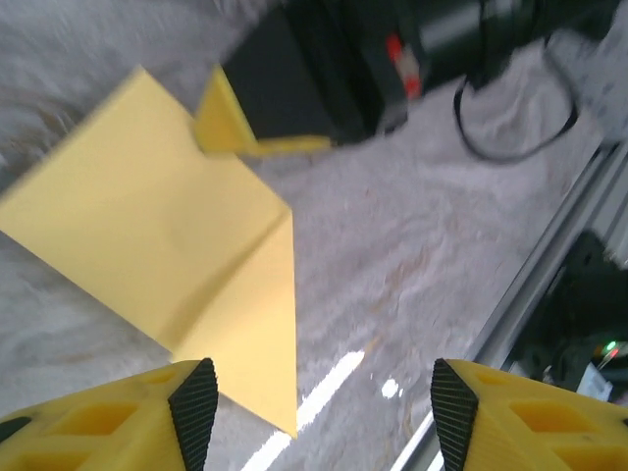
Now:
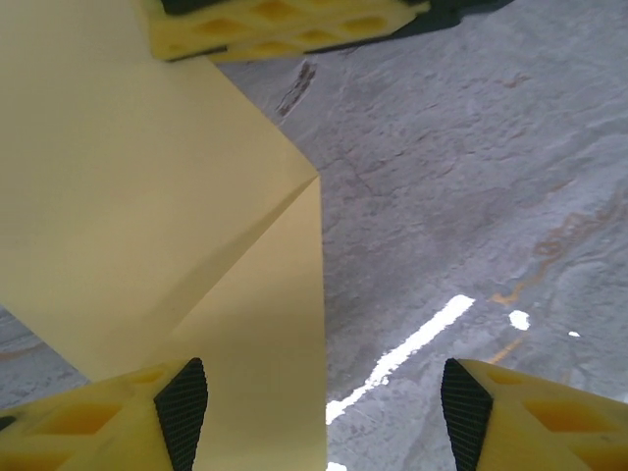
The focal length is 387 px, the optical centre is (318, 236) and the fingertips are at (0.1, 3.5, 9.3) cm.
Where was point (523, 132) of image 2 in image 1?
[374, 218]
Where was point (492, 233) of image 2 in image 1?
[363, 270]
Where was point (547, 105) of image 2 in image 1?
[383, 204]
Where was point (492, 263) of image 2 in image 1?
[365, 289]
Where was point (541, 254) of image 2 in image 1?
[389, 284]
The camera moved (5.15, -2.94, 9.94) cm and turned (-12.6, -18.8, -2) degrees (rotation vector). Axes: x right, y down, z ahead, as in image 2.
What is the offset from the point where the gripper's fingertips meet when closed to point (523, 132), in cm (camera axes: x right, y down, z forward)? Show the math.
Same point in image 1: (374, 218)
Lens distortion: small
With the camera's turn undone = (374, 218) rotated by (12.6, 18.8, 2) degrees = (523, 127)
Disparity in y = 127 − 132 = -5 px, too small to triangulate
Depth by eye ≈ 15.8 cm
Right of the camera = (x − centre x) × depth ÷ focal length = (523 − 318) × 15.8 ÷ 387 = 8.4 cm
Down from the camera = (y − centre y) × depth ÷ focal length = (132 − 236) × 15.8 ÷ 387 = -4.2 cm
Offset = (right, down, depth) − fingertips = (8.4, -4.2, 15.8) − (0.1, 3.5, 9.3) = (8.3, -7.7, 6.5) cm
Between the fingers? no
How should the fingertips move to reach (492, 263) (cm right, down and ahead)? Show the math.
Same point in image 1: (365, 289)
Lens distortion: small
With the camera's turn undone = (365, 289) rotated by (12.6, 18.8, 2) degrees = (504, 208)
Disparity in y = 208 − 263 = -55 px
Pixels from centre = 208 − 236 = -28 px
Depth = (focal length × move down − pixels from centre × move ahead) ÷ disparity = (387 × (-2.94) − (-28) × 9.94) ÷ (-55) = (-1137.78 − (-278.32)) ÷ (-55) = -859.46 ÷ (-55) = 15.6 cm
Right of the camera = (x − centre x) × depth ÷ focal length = (492 − 318) × 15.6 ÷ 387 = 7.0 cm
Down from the camera = (y − centre y) × depth ÷ focal length = (263 − 236) × 15.6 ÷ 387 = 1.1 cm
Offset = (right, down, depth) − fingertips = (7.0, 1.1, 15.6) − (0.1, 3.5, 9.3) = (6.9, -2.4, 6.3) cm
Between the fingers? no
